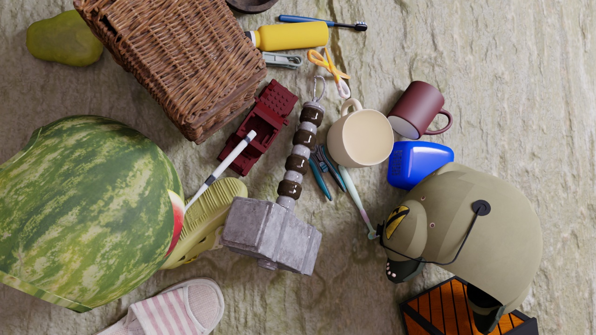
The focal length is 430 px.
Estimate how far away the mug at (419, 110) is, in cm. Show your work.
Opposite edges: (437, 89), (401, 136)
Real size across the line of sight ≈ 10.9 cm
Apparent size = √((437 − 401)² + (136 − 89)²) = 59 px
Depth = focal length × real size ÷ apparent size = 430 × 10.9 ÷ 59 = 79.4 cm
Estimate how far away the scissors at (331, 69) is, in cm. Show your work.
Opposite edges: (309, 49), (350, 96)
Real size across the line of sight ≈ 10.8 cm
Apparent size = √((350 − 309)² + (96 − 49)²) = 62 px
Depth = focal length × real size ÷ apparent size = 430 × 10.8 ÷ 62 = 74.9 cm
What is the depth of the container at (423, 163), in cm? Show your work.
Opposite edges: (388, 160), (453, 160)
Real size across the line of sight ≈ 12.2 cm
Apparent size = 453 − 388 = 65 px
Depth = focal length × real size ÷ apparent size = 430 × 12.2 ÷ 65 = 80.7 cm
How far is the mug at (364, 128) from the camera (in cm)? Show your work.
Opposite edges: (354, 98), (354, 167)
Real size across the line of sight ≈ 12.1 cm
Apparent size = 167 − 98 = 69 px
Depth = focal length × real size ÷ apparent size = 430 × 12.1 ÷ 69 = 75.4 cm
